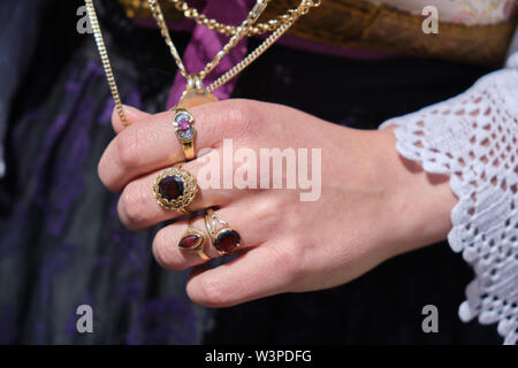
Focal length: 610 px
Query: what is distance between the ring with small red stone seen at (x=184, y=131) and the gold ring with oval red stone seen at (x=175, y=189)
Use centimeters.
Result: 2.1 centimeters
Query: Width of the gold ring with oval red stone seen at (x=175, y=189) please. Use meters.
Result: 0.016 meters
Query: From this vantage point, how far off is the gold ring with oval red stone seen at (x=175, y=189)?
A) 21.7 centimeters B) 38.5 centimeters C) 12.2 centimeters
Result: A
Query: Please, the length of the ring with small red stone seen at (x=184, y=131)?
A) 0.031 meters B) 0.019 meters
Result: B
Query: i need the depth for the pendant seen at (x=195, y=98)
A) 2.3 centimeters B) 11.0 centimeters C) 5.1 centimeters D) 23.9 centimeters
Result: D
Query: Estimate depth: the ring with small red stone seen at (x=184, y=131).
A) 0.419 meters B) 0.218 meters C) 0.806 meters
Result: B
